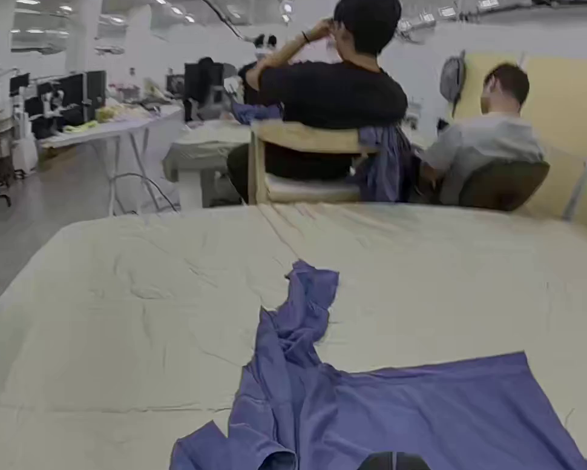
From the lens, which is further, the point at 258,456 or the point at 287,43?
the point at 287,43

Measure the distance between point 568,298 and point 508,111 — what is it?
2.870ft

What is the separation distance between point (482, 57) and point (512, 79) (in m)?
1.845

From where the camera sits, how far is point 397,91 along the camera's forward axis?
44.54 inches

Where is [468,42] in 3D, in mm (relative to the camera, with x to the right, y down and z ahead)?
(1563, -2054, 2885)

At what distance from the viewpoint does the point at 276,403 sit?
1.307ft

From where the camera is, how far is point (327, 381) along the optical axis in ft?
1.423

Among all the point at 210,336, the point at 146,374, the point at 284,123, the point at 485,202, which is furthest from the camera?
the point at 485,202

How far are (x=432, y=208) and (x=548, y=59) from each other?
1787 mm

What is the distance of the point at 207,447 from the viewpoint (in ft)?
1.145

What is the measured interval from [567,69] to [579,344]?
202.3 cm

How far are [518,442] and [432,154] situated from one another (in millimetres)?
1167

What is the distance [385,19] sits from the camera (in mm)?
974

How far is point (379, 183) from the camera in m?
1.234

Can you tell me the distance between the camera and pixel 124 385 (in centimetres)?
44.7

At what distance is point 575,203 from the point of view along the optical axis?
147.9 cm

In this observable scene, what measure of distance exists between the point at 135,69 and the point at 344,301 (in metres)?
7.579

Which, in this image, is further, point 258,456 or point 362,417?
point 362,417

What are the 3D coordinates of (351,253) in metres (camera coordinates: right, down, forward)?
(0.131, 0.042, 0.782)

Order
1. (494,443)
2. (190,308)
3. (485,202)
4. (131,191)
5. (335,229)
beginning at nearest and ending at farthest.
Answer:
(494,443) → (190,308) → (335,229) → (485,202) → (131,191)

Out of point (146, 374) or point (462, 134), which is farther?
point (462, 134)

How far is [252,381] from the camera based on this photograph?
0.434 m

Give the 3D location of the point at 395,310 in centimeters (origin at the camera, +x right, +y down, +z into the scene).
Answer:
(18.2, 13.5, 59.1)
